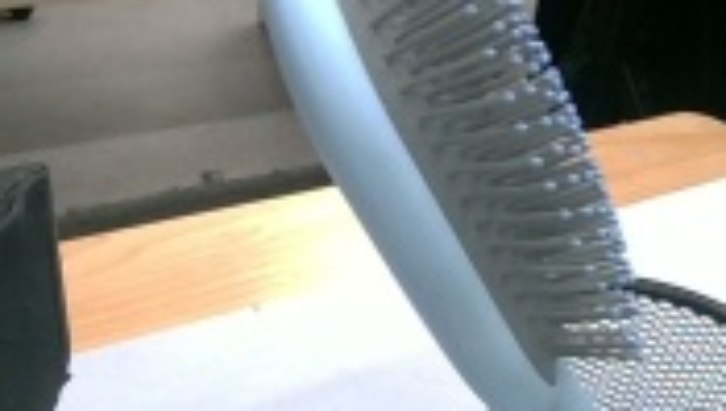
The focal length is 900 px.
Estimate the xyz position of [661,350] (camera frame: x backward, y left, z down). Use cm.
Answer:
(-24.9, -8.3, 4.0)

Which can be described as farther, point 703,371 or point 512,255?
point 703,371

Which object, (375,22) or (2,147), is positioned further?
(2,147)

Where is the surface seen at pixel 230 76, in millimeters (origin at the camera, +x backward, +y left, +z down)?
(-1894, 277, -272)

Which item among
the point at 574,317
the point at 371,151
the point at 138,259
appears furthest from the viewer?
the point at 138,259

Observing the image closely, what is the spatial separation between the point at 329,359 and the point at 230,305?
0.063m

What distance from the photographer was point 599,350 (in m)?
0.176

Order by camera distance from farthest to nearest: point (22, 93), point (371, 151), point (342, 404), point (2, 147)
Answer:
point (22, 93), point (2, 147), point (342, 404), point (371, 151)

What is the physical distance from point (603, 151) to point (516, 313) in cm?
41.0

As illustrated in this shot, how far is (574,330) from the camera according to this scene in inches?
6.79

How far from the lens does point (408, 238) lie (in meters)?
0.154

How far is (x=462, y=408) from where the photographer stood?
1.116 feet

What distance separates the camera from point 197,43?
6.571 ft

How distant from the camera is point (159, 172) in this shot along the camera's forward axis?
156.8cm

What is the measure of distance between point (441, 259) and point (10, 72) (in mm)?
1804

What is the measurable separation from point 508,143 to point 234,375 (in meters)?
0.212

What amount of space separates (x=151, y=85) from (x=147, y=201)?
1.342 ft

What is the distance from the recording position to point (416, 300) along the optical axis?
16.5 centimetres

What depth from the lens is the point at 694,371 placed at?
247 millimetres

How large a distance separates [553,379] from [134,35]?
1947mm

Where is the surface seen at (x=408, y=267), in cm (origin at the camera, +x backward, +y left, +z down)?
(-15.8, -0.8, 1.1)

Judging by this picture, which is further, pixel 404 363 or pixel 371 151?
pixel 404 363

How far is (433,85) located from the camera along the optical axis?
15.0cm
